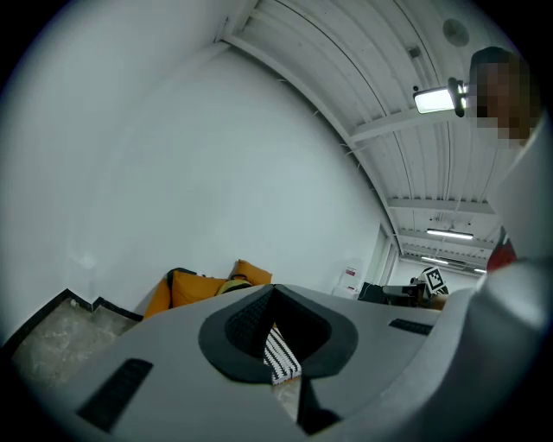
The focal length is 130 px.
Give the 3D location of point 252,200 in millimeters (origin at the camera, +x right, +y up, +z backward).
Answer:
(-183, 156, -1000)

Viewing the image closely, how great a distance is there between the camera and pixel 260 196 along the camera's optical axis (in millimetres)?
1033

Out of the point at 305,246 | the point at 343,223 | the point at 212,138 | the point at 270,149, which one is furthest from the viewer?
the point at 343,223

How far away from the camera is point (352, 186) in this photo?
1.736 meters

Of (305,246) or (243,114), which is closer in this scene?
(243,114)

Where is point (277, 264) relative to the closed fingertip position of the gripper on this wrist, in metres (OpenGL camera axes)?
(0.006, -0.354, -1.059)

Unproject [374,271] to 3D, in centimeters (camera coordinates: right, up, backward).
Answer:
(288.7, -149.9, -316.1)

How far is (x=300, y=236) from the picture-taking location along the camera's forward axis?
50.39 inches

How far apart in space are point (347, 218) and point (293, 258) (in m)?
1.041

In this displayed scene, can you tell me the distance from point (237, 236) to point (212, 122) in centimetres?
88.5

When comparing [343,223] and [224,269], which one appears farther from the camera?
[343,223]

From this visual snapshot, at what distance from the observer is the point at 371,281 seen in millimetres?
3125

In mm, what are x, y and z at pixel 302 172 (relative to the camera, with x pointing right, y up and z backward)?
(265, 484, -1241)

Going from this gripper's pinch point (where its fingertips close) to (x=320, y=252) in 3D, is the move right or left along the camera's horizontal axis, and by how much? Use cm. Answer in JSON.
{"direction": "right", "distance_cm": 52.0}

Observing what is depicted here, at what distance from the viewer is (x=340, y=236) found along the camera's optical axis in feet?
5.444

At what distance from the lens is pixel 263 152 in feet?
3.300

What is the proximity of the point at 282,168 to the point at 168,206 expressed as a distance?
93.9 centimetres

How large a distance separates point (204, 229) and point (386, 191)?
10.296 ft

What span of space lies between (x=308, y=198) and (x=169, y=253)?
126.0 cm

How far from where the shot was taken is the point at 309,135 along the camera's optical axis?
4.121ft

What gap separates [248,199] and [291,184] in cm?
44.6

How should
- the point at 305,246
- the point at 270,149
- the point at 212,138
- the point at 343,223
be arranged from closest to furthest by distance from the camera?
the point at 212,138, the point at 270,149, the point at 305,246, the point at 343,223

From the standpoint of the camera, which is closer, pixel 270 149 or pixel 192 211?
pixel 192 211

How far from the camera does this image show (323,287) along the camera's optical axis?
5.182ft

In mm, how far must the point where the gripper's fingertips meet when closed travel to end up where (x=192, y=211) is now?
873

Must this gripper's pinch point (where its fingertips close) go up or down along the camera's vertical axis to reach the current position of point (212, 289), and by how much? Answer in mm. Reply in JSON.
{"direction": "down", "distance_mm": 382}

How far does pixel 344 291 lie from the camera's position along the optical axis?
1.567 meters
